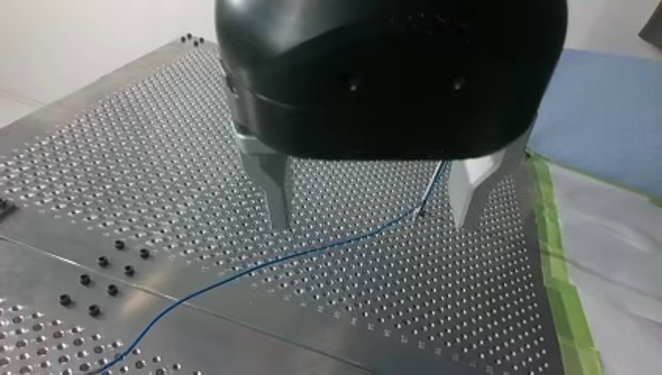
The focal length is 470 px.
Along the camera's viewing axis, pixel (300, 200) is sixty-nine centimetres out.
The z-distance from the camera to pixel (403, 303) is fifty-eight centimetres.
From the lens, pixel (489, 358) is about fifty-four centimetres away.
A string stretched from pixel (605, 186) to pixel (403, 303) would measure sixty-eight centimetres.
Seen from the camera, pixel (519, 257) lies at a depth of seventy-two centimetres.
The estimated distance from pixel (517, 232) to pixel (519, 257) is seven centimetres.
Comparing how far pixel (605, 186) and pixel (297, 347) are from the camera, the nearer is pixel (297, 347).
